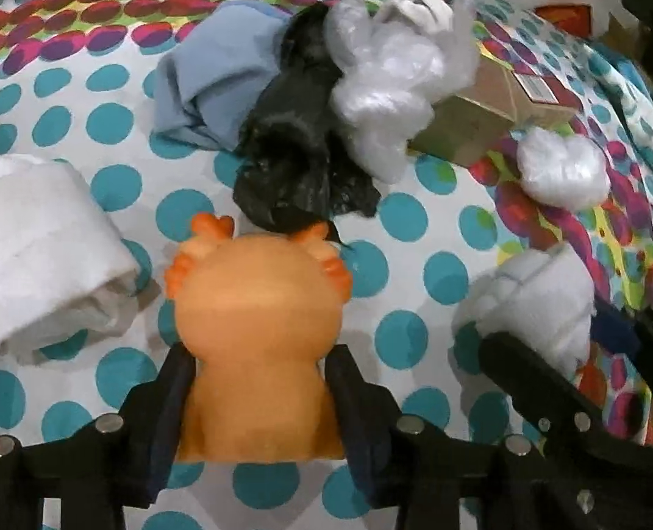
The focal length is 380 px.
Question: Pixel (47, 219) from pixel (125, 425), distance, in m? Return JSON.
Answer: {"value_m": 0.065}

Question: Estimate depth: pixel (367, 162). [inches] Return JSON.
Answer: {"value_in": 5.7}

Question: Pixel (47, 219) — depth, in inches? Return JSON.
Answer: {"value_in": 3.4}

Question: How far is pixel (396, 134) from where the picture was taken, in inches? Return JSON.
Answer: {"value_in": 5.4}

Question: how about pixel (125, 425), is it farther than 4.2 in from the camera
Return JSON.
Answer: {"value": false}

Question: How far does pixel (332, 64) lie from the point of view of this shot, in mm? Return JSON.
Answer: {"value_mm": 144}

